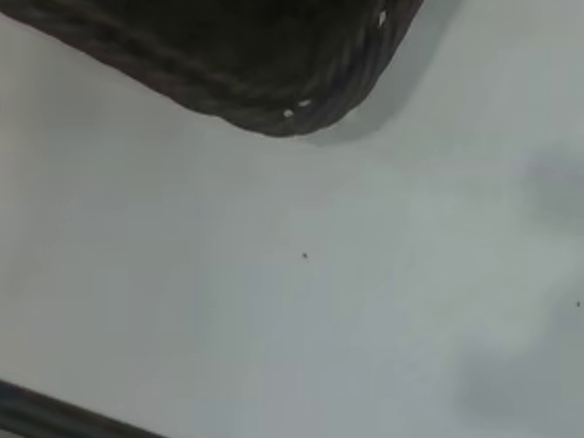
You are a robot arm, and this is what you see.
What's the camera depth reading for point (101, 224)? Reply in plain English.
I'd estimate 0.508m.

How far into the scene is point (436, 386), counting from the camera? Reply in plain English.
0.487m from the camera.

Give the depth of point (278, 424) relative to the camera. Reply in plain English.
About 0.497m from the camera.

Let me check the distance from point (220, 159) to point (497, 428). Reply in plain English.
Close to 0.150m.

